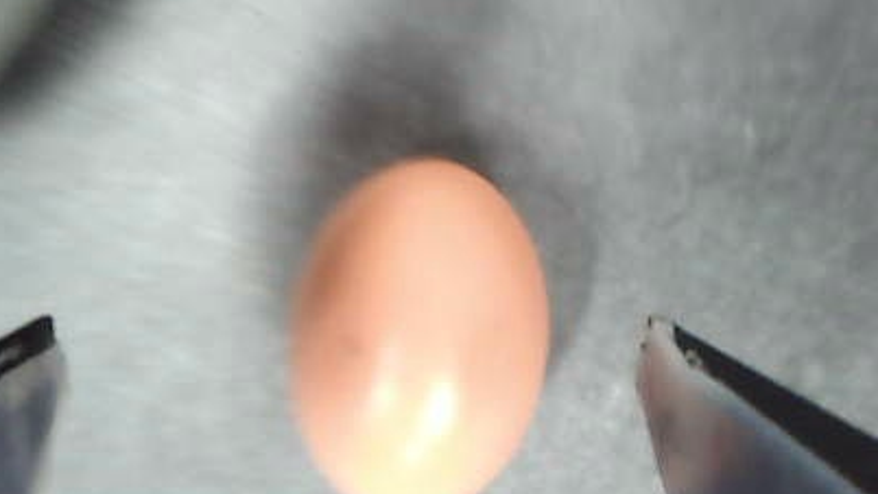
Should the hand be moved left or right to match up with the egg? right
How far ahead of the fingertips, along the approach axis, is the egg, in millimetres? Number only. 19
